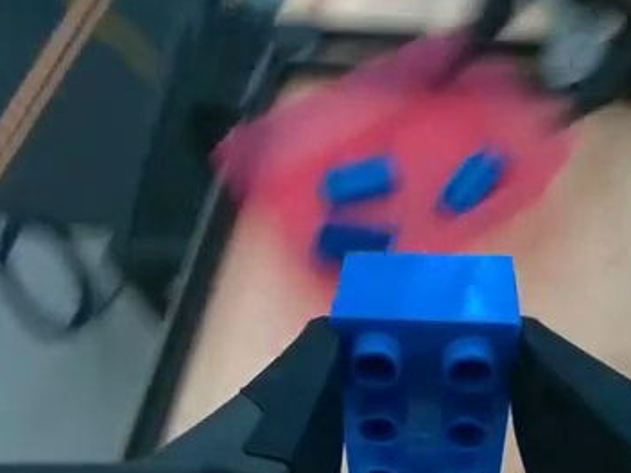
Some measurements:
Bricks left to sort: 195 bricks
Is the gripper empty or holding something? Holding something
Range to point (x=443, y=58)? 561 millimeters
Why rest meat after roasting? Resting helps the meat keep its juices when it is sliced.
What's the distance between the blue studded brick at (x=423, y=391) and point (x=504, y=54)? 576 millimeters
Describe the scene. A dark gripper holds a blue studded brick close to the camera. Behind it, a blurry pink item with several small blue pieces on it lies on a pale surface. A dark edge and a grey area with a dark looped cable-like shape are on the left.
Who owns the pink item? The photo can't show who owns it.
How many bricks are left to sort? 195 bricks
